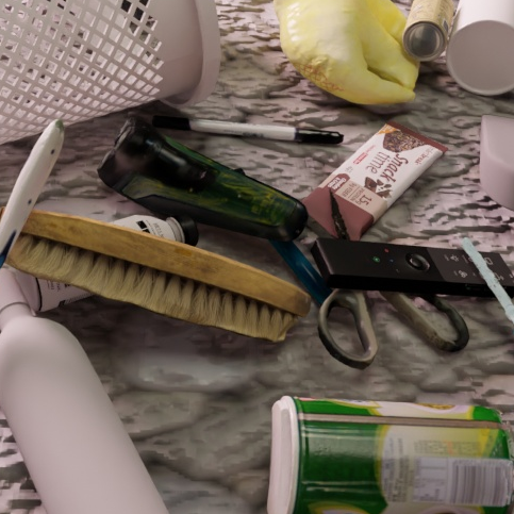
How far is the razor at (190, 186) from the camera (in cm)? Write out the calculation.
Edges: (115, 143), (296, 238)
Actual size across the line of sight ≈ 13.8 cm
Size in the image = √((296 − 115)² + (238 − 143)²) = 204 px
Focal length ≈ 980 px
Distance from the camera = focal length × actual size / size in the image = 980 × 13.8 / 204 = 66.3 cm
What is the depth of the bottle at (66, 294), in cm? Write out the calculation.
Edges: (27, 302), (193, 221)
Actual size across the line of sight ≈ 11.7 cm
Size in the image = √((193 − 27)² + (302 − 221)²) = 185 px
Distance from the camera = focal length × actual size / size in the image = 980 × 11.7 / 185 = 62.0 cm
